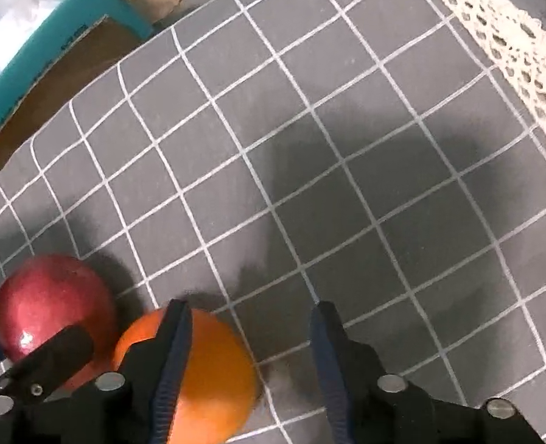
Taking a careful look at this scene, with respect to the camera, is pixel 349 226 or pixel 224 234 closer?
pixel 349 226

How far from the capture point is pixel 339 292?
16.3cm

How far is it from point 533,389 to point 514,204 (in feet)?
0.265

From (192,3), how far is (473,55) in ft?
2.465

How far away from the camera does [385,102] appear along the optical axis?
0.161 meters

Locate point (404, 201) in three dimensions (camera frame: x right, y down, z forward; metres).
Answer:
(0.056, -0.008, 0.154)

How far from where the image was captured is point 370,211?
160 millimetres

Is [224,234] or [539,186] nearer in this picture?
[539,186]

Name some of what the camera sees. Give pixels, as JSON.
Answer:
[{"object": "orange", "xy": [199, 385]}]

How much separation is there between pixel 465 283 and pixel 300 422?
0.318 feet

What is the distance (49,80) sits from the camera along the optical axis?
0.355 metres

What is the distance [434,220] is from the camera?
0.146 meters

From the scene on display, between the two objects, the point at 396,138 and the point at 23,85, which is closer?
the point at 396,138

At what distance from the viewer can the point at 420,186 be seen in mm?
151

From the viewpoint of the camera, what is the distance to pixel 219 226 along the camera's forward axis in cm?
18.8

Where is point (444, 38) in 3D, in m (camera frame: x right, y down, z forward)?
(0.081, -0.085, 0.147)

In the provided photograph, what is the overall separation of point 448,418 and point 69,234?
22.5 cm

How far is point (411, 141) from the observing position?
0.510 ft
